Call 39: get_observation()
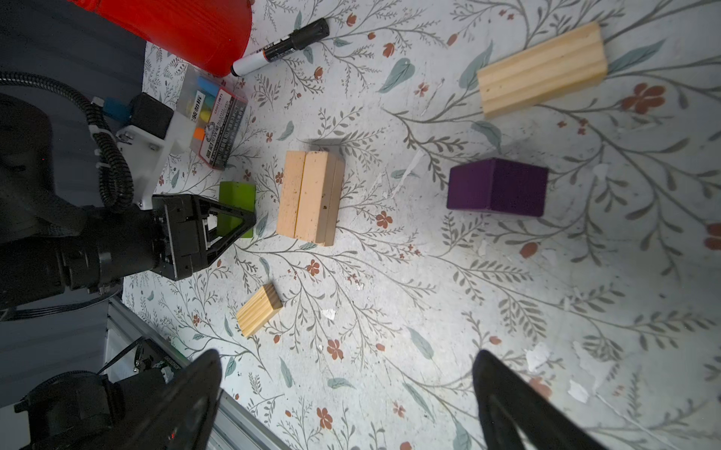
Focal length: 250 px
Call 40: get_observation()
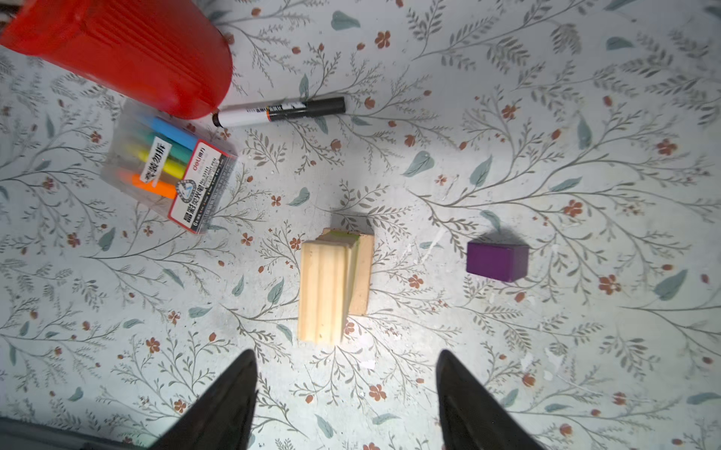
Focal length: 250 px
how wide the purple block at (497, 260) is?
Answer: Approx. 3.2 centimeters
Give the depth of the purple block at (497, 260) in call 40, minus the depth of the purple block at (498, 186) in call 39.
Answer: 8.6 centimeters
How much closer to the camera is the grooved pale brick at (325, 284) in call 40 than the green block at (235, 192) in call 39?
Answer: 12.8 centimeters
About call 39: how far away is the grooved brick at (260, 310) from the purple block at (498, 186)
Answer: Approx. 24.8 centimeters
